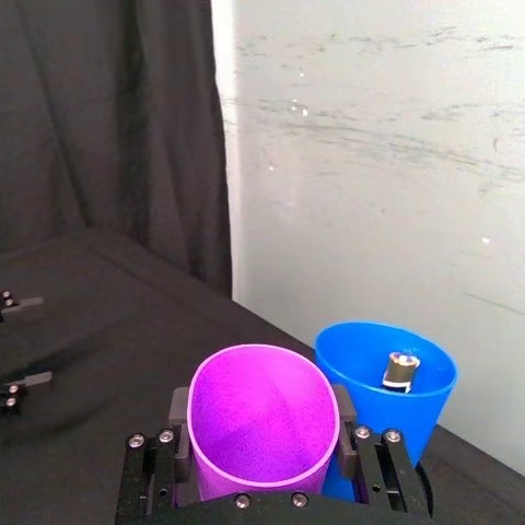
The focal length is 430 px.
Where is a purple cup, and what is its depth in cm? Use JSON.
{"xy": [261, 407], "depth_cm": 17.1}
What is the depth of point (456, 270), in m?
0.62
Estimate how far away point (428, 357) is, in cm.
20.9
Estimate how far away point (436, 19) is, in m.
0.52
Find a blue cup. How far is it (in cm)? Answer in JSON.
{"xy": [353, 350], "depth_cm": 22.5}
